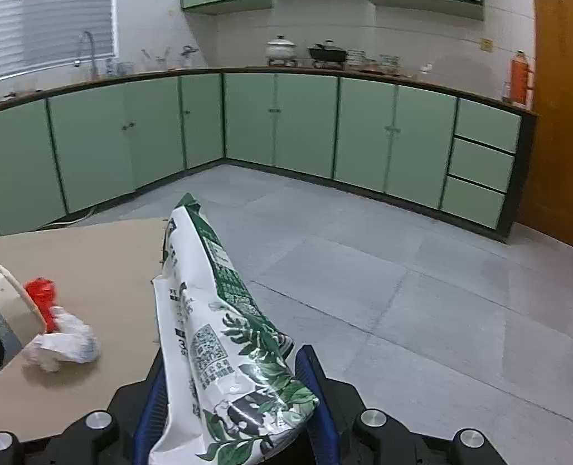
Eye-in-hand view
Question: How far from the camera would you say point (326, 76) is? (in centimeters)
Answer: Maybe 199.3 cm.

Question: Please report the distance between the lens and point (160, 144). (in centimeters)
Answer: It's about 207.7 cm away.

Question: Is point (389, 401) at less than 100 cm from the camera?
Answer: yep

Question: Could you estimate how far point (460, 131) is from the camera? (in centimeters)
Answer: 169.0 cm from the camera.

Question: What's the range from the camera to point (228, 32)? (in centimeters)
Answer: The camera is 280.1 cm from point (228, 32).

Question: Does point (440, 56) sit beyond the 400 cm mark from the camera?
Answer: nope

